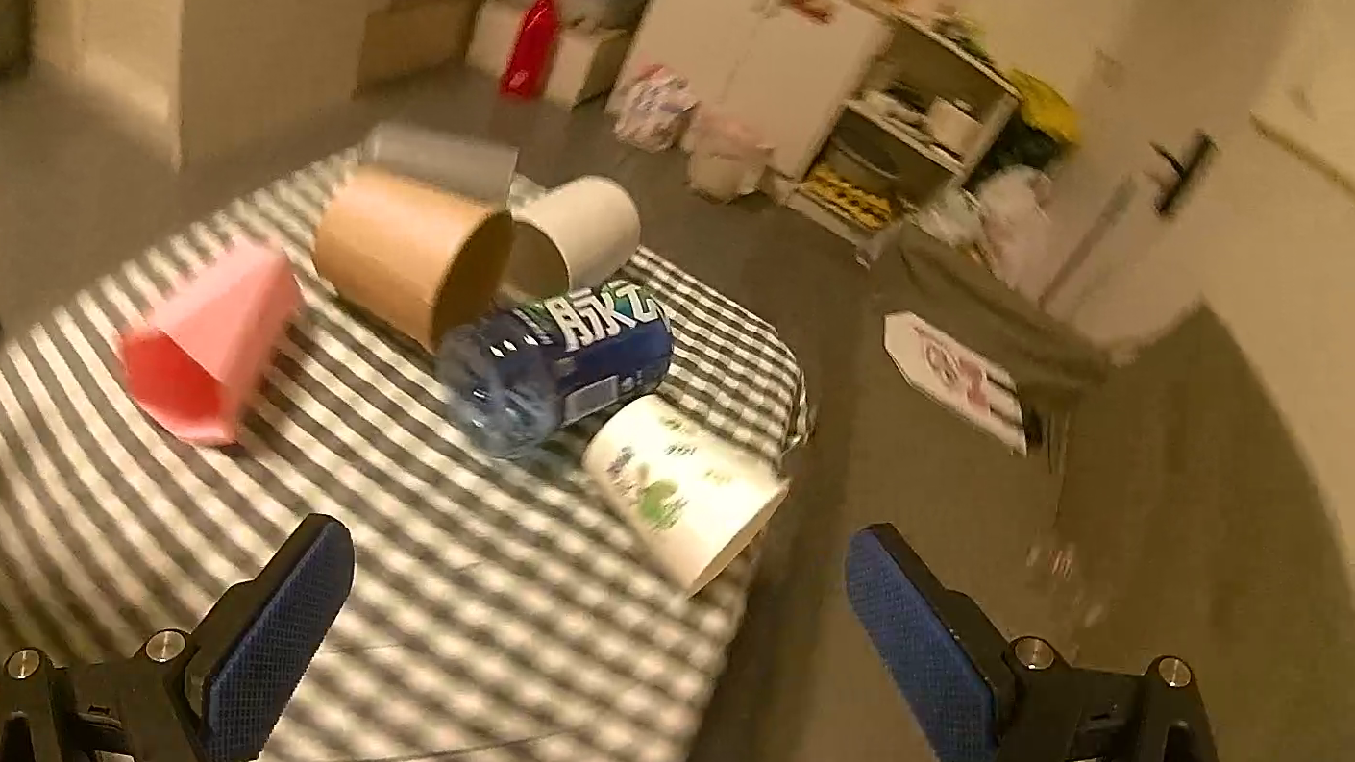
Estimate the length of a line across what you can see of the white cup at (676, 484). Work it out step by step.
True span ≈ 5.7 cm
Edges: (632, 529), (720, 440)
Span in pixels = √((720 − 632)² + (529 − 440)²) = 125 px
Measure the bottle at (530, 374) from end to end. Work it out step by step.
True span ≈ 12.3 cm
Edges: (448, 409), (666, 318)
Span in pixels = √((666 − 448)² + (409 − 318)²) = 236 px
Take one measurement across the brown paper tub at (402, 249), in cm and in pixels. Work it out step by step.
True span ≈ 7.4 cm
Edges: (386, 322), (431, 187)
Span in pixels = √((431 − 386)² + (322 − 187)²) = 142 px
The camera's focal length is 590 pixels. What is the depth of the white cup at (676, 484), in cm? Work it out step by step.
Depth = focal length × true span / span in pixels = 590 × 5.7 / 125 = 26.9 cm
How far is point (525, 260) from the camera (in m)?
0.350
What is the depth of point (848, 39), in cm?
155.2
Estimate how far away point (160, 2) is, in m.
0.836
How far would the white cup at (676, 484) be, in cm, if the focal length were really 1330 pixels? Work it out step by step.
Depth = focal length × true span / span in pixels = 1330 × 5.7 / 125 = 60.6 cm
